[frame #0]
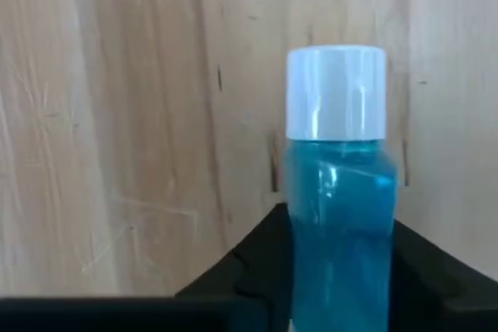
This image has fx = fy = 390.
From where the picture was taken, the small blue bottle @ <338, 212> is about 8 cm away.
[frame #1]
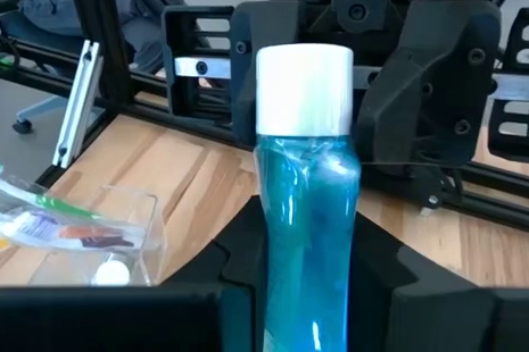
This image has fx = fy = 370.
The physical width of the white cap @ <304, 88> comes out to 2 cm.
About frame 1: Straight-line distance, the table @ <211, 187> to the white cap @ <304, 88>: 36 cm.
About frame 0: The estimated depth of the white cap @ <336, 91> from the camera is 9 cm.
